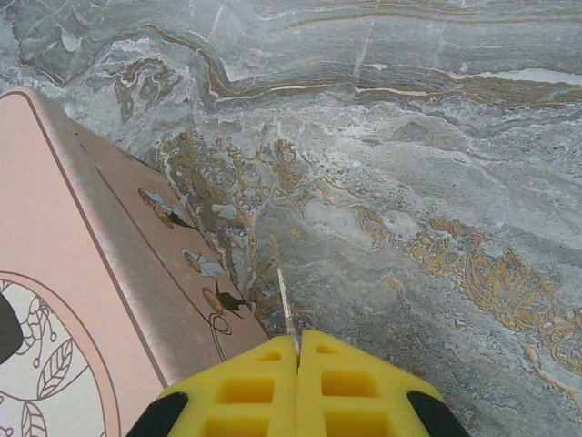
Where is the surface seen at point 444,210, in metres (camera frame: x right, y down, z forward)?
(0.069, -0.004, 0.162)

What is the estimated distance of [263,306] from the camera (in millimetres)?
177

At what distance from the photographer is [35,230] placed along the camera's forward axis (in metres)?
0.117

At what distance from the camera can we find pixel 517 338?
14.1cm

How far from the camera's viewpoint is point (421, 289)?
15.6 centimetres

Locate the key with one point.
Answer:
(285, 305)

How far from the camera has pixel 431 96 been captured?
177mm

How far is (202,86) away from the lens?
225mm

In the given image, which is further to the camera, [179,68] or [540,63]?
[179,68]

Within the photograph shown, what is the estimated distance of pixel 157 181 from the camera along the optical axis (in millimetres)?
199

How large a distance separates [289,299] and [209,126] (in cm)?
11.5

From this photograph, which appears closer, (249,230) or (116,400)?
(116,400)

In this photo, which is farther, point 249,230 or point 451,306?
point 249,230

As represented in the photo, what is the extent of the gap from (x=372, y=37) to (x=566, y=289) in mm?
155

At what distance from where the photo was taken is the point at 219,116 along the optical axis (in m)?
0.215

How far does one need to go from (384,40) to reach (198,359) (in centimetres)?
18.3

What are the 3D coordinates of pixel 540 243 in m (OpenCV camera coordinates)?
(0.104, 0.010, 0.147)

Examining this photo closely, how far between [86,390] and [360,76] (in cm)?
18.3
